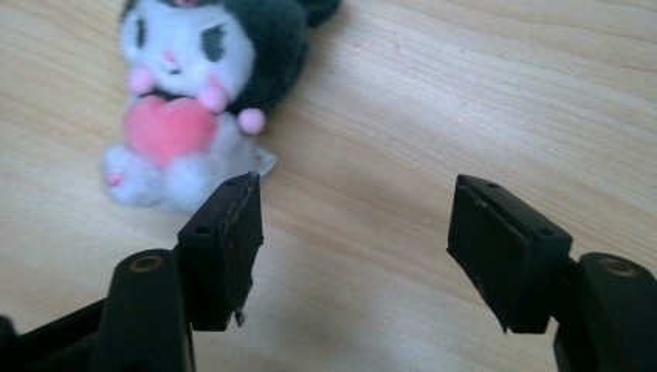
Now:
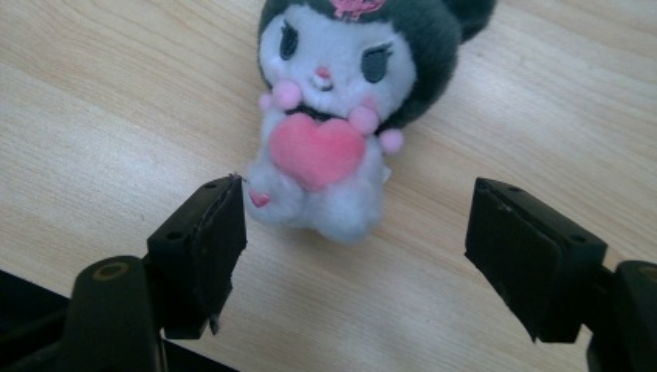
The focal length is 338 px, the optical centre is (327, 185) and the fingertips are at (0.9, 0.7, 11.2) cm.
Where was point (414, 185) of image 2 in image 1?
[304, 172]
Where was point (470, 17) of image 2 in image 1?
[316, 3]
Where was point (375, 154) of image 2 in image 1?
[230, 131]
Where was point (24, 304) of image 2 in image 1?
out of view
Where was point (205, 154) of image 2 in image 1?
[98, 154]
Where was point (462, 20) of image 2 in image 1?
[306, 5]
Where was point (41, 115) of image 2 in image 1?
out of view
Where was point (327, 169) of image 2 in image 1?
[170, 143]
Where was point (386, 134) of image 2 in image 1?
[243, 113]
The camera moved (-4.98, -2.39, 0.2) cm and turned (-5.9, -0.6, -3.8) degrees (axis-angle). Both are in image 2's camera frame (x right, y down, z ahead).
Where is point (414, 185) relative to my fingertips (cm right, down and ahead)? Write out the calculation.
In image 1: (304, 172)
Lens distortion: small
Corrected for the turn = (304, 172) rotated by (5.9, 0.6, 3.8) degrees = (309, 136)
Parallax in x = 309 - 414 = -105 px
Pixels from centre = 309 - 327 = -18 px
Depth = (focal length * move right - pixels from centre * move ahead) / parallax = (338 * (-4.98) - (-18) * 0.2) / (-105) = (-1683.24 - (-3.6)) / (-105) = -1679.64 / (-105) = 16.0 cm
Right of the camera = (x - centre x) * depth / focal length = (414 - 327) * 16.0 / 338 = 4.1 cm
Down from the camera = (y - centre y) * depth / focal length = (185 - 185) * 16.0 / 338 = 0.0 cm
From the fingertips = (right, down, depth) - fingertips = (4.1, 0.0, 16.0) - (0.9, 0.7, 11.2) = (3.2, -0.7, 4.8) cm
Would the fingertips close on that exact spot? no
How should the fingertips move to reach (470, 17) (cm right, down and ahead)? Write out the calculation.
In image 1: (316, 3)
Lens distortion: small
Corrected for the turn = (316, 3) rotated by (5.9, 0.6, 3.8) degrees = (333, -45)
Parallax in x = 333 - 470 = -137 px
Pixels from centre = 333 - 327 = 6 px
Depth = (focal length * move right - pixels from centre * move ahead) / parallax = (338 * (-4.98) - 6 * 0.2) / (-137) = (-1683.24 - 1.2) / (-137) = -1684.44 / (-137) = 12.3 cm
Right of the camera = (x - centre x) * depth / focal length = (470 - 327) * 12.3 / 338 = 5.2 cm
Down from the camera = (y - centre y) * depth / focal length = (17 - 185) * 12.3 / 338 = -6.1 cm
From the fingertips = (right, down, depth) - fingertips = (5.2, -6.1, 12.3) - (0.9, 0.7, 11.2) = (4.3, -6.8, 1.1) cm
Would the fingertips close on that exact spot? no
